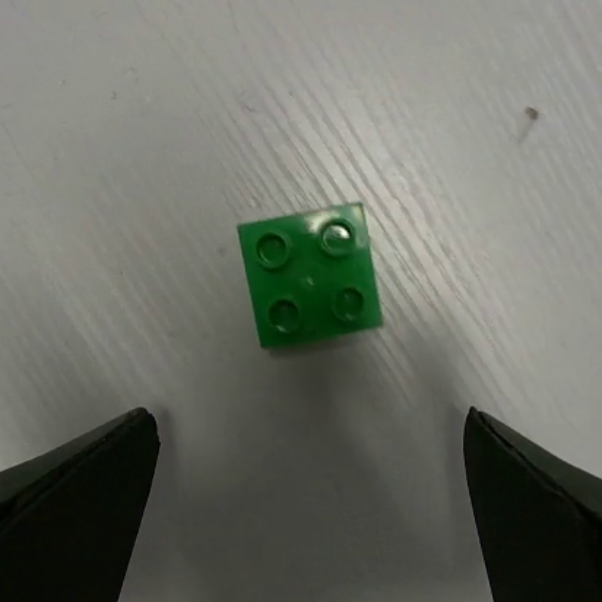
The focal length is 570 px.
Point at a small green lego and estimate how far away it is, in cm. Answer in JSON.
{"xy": [309, 262], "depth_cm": 14.1}
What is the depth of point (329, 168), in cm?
15.6
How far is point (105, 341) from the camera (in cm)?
16.1
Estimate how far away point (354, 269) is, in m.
0.141
